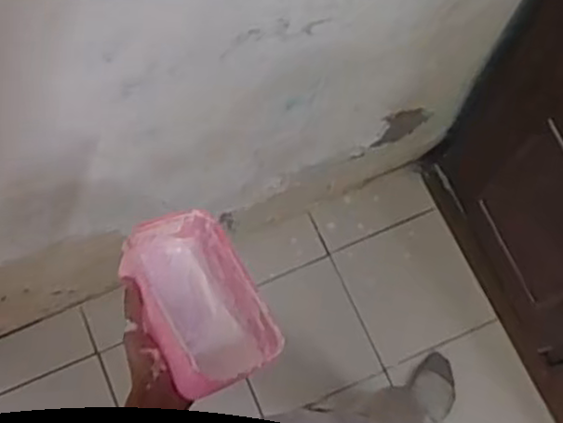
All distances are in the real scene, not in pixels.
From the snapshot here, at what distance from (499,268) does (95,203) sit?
926 millimetres

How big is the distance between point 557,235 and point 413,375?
0.515 m

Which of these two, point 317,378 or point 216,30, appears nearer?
point 216,30

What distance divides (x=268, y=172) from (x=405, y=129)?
309mm

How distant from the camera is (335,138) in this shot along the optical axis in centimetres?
138.5

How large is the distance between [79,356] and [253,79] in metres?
1.018

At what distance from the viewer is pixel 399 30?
3.473 feet

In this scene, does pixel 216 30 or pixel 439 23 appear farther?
pixel 439 23

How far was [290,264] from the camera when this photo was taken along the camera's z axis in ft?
5.794

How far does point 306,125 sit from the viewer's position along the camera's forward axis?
1.277m

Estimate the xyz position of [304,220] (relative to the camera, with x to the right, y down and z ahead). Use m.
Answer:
(0.057, 0.022, 1.773)

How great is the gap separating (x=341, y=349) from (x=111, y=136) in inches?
37.49

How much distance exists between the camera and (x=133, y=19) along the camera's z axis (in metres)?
0.731

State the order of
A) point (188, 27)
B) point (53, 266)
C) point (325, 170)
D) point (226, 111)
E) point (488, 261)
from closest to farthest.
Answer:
point (188, 27), point (226, 111), point (53, 266), point (325, 170), point (488, 261)

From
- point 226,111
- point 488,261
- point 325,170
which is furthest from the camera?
point 488,261

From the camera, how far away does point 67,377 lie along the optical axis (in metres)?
1.720

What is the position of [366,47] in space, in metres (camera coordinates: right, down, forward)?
(0.124, -0.242, 1.060)

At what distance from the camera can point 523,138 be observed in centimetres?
130.7

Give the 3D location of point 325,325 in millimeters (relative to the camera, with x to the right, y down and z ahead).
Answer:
(106, 277, 1743)

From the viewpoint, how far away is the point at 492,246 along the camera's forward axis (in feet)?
5.262

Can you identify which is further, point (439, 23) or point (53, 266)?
point (53, 266)

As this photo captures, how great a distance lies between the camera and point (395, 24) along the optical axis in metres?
1.033

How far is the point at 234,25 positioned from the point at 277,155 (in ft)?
1.711
